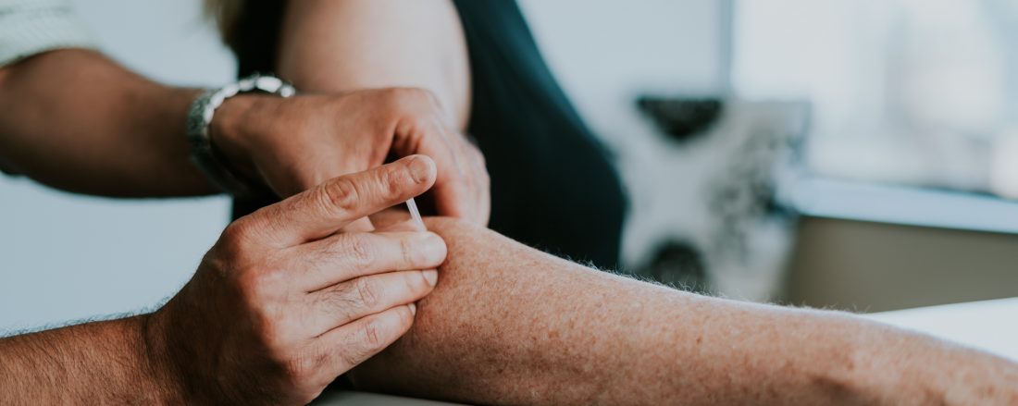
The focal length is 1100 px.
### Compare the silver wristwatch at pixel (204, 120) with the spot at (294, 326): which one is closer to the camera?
the spot at (294, 326)

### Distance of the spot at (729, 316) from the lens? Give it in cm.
44.3 cm

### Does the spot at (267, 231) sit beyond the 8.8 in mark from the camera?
yes

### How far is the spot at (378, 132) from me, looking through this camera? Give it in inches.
20.1 in

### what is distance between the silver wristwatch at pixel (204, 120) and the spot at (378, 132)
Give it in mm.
113 mm

